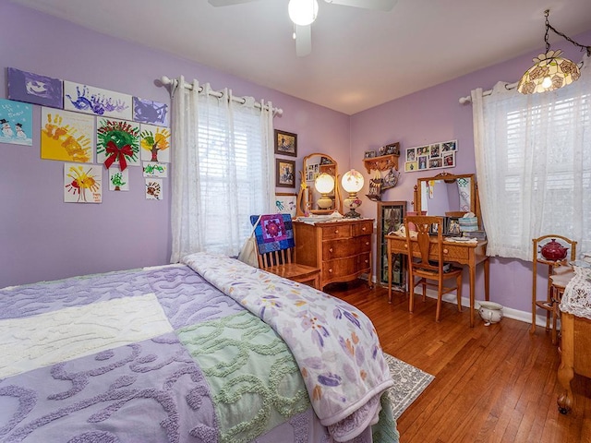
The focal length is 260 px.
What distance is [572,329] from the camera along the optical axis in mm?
1381

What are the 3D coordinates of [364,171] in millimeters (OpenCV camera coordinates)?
(1022, -747, 3865)

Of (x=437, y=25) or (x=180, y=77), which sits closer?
(x=437, y=25)

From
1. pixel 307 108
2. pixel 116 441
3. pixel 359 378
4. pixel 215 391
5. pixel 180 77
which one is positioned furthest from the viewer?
pixel 307 108

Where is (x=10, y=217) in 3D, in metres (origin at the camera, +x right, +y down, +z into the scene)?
(-2.00, -0.03, 1.83)

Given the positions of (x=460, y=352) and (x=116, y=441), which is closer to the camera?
(x=116, y=441)

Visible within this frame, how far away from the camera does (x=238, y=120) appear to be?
9.22 feet

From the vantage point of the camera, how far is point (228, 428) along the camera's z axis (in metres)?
0.64

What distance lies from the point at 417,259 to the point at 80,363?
3.30 meters

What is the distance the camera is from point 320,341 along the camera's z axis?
0.86m

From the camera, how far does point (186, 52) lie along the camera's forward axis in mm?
2398

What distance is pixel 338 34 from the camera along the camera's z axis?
214 cm

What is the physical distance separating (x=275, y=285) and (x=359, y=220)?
232 cm

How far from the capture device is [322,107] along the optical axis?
12.1 ft

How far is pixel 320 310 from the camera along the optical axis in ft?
3.28

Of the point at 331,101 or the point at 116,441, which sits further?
the point at 331,101

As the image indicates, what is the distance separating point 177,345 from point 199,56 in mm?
2619

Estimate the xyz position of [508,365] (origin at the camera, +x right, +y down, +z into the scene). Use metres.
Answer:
(1.52, 1.03, 1.86)

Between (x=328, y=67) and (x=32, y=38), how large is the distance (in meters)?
2.37

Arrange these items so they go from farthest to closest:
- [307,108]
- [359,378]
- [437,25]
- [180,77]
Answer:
[307,108], [180,77], [437,25], [359,378]

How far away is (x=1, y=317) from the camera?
3.52ft

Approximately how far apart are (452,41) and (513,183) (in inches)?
56.9

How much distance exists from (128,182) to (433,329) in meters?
3.03
